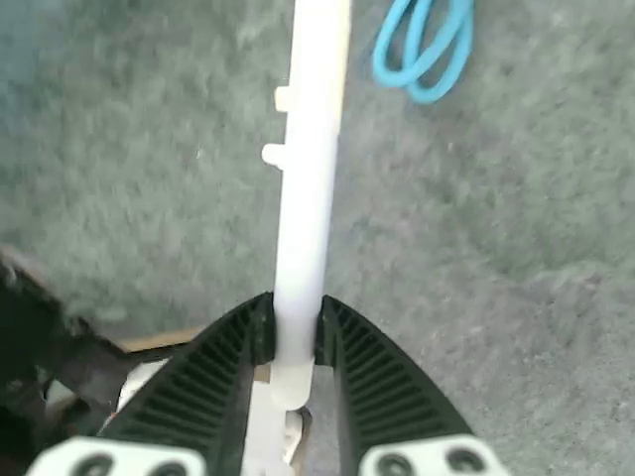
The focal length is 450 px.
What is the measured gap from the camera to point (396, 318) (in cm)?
23.8

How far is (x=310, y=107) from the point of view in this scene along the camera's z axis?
110mm

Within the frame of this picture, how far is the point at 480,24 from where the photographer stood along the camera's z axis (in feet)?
0.62

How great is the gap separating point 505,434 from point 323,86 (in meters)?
0.25

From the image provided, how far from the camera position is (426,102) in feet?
0.65

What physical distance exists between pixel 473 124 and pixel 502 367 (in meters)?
0.14

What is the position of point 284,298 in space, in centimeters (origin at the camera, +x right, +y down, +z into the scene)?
(-1.2, 1.7, 12.4)

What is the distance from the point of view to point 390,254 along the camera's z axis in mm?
225

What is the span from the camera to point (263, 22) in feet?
0.61

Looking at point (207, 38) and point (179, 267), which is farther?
point (179, 267)

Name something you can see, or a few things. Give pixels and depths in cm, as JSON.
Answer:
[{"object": "white pen", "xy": [310, 178], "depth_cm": 11.4}]

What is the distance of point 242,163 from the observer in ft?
0.68

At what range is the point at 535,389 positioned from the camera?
0.26 m

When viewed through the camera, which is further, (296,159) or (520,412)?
(520,412)

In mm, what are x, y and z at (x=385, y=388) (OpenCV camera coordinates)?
(13, 32, 96)

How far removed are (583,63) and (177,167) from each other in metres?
0.19

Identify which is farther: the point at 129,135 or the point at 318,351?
the point at 129,135

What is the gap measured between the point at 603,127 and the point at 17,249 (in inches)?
11.29
